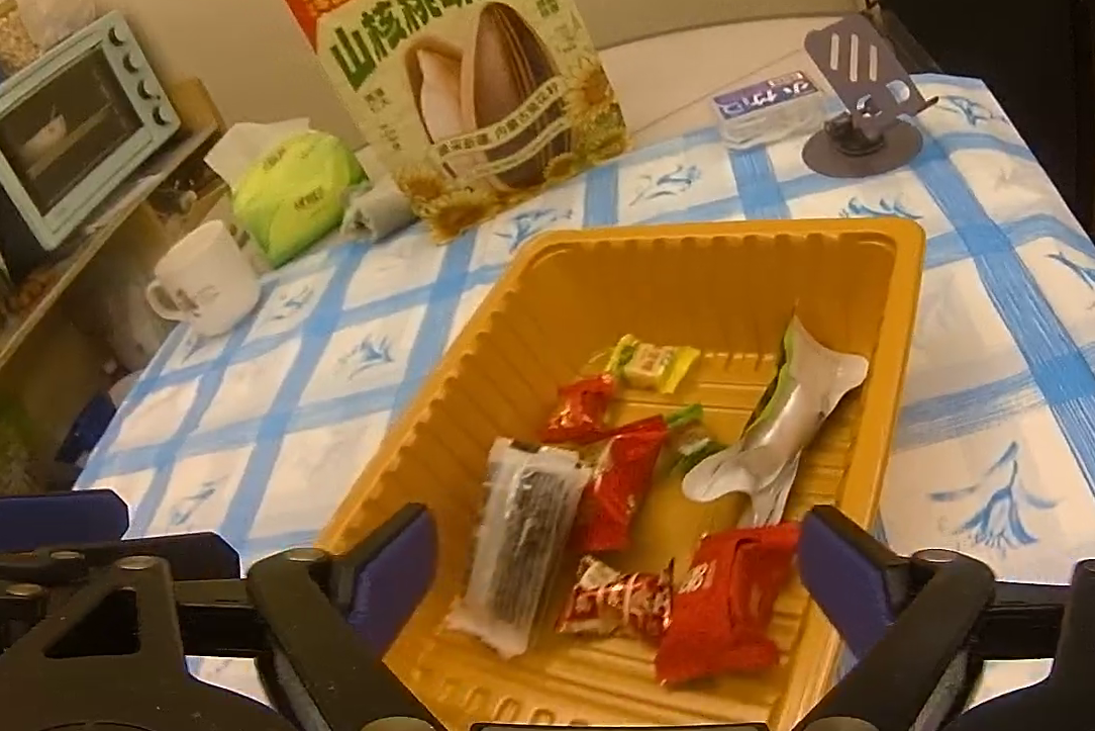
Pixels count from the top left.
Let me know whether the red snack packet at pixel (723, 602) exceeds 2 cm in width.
yes

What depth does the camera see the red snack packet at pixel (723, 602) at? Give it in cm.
Maybe 25.6 cm.

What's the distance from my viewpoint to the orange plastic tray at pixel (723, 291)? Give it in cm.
I'd estimate 37.9 cm.

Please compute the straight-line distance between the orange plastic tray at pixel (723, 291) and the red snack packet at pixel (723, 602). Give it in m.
The distance is about 0.170 m.

